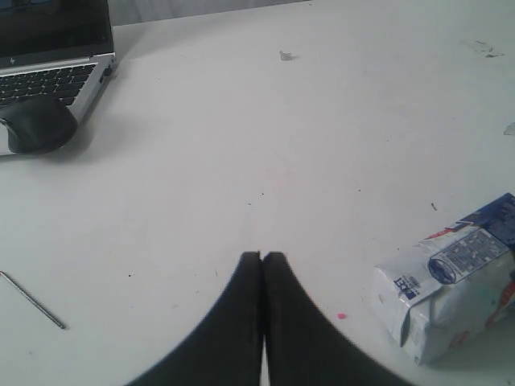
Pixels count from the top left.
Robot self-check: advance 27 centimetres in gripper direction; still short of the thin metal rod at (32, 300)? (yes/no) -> No.
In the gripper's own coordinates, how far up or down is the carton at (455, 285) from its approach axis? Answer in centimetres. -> Down 4.3 centimetres.
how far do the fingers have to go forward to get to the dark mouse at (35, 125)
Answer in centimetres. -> 28.6 centimetres.
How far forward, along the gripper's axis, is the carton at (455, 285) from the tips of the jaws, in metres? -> 0.058 metres.
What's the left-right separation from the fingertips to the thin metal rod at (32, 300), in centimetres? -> Left 16.0 centimetres.
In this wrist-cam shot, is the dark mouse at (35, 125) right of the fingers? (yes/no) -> No.
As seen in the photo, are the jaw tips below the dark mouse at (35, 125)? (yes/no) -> Yes.
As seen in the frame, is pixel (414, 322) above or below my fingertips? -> Below.
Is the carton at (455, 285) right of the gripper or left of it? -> Right.
